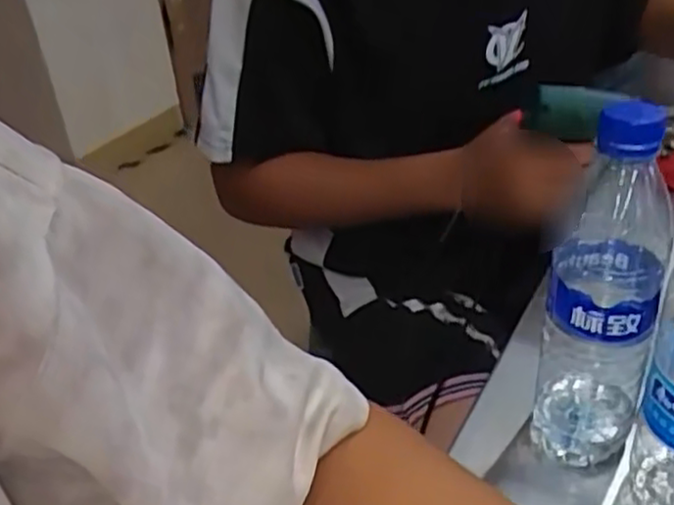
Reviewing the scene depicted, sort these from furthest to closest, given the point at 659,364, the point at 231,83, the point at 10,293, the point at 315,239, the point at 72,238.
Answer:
the point at 315,239
the point at 231,83
the point at 659,364
the point at 72,238
the point at 10,293

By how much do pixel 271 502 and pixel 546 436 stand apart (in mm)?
233

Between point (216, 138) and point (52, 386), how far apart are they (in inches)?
22.45

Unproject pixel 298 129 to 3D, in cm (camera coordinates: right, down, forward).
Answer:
(-4.4, -14.2, 83.0)

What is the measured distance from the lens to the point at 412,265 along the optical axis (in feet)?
2.753

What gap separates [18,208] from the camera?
22.0 centimetres

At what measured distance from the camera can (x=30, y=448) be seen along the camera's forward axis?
0.773ft

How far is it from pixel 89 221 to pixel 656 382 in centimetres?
29.6

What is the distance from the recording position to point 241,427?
30.7 centimetres

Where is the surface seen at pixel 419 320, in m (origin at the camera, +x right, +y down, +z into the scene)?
(0.096, 0.079, 0.831)

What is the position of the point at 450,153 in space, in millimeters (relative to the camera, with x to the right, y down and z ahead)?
(113, -99, 713)

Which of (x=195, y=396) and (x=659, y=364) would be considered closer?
(x=195, y=396)

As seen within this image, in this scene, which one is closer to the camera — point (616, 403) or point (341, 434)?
point (341, 434)

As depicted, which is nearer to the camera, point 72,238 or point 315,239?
point 72,238

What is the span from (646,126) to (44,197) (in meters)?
0.275

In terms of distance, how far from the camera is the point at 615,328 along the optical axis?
0.394 meters

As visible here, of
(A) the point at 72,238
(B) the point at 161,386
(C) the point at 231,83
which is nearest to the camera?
(A) the point at 72,238

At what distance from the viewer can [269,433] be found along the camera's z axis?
31.1cm

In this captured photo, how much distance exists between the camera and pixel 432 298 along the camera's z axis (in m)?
0.863

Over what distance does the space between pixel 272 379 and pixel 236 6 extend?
491 millimetres

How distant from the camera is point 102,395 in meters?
0.230

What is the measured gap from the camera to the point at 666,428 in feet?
1.242

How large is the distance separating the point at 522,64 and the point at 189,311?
0.618 metres
